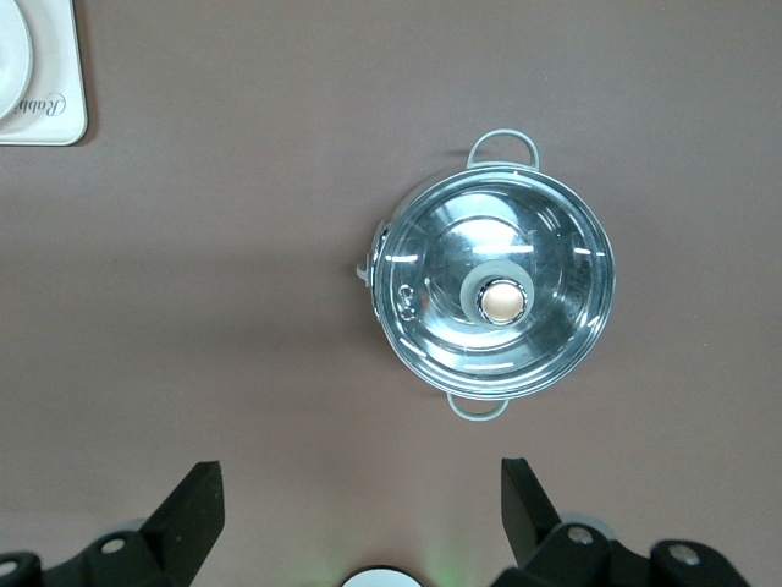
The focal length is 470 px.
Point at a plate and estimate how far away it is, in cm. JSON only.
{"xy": [22, 64], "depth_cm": 57.0}
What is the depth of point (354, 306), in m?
0.624
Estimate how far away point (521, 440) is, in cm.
65.6
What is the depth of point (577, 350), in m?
0.494
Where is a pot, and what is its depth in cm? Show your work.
Pixel: (486, 274)
Opposite edges: (399, 358), (584, 204)
Span in the image = sqrt((584 - 399)^2 + (358 - 204)^2) = 241 px
Real span: about 24.3 cm
Distance from the camera = focal length * real span / span in the image = 470 * 24.3 / 241 = 47.4 cm
